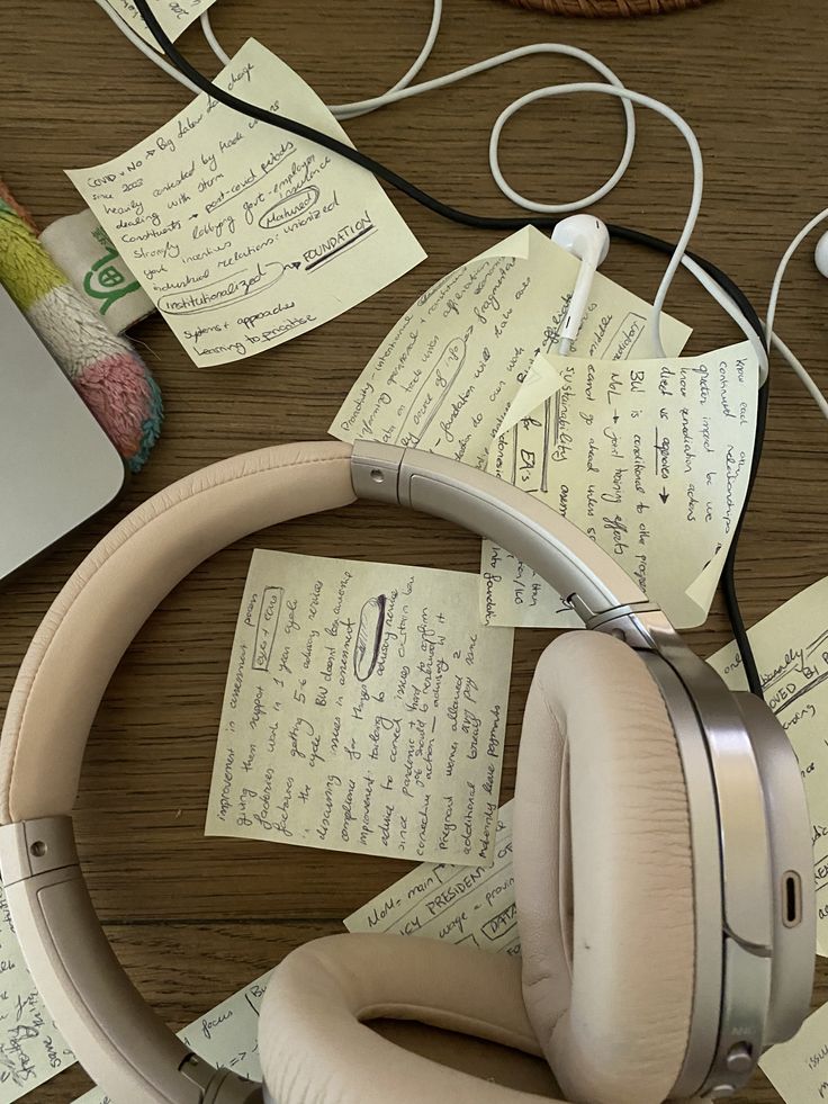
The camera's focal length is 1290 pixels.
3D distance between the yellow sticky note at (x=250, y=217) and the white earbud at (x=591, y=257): 9.7 cm
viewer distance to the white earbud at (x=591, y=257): 35.3 cm
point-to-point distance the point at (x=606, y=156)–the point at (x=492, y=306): 5.7 cm
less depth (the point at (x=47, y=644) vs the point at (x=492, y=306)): the point at (x=47, y=644)
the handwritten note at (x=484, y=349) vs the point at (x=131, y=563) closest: the point at (x=131, y=563)
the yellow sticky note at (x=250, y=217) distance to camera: 36.5 cm
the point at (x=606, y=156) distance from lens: 36.9 cm
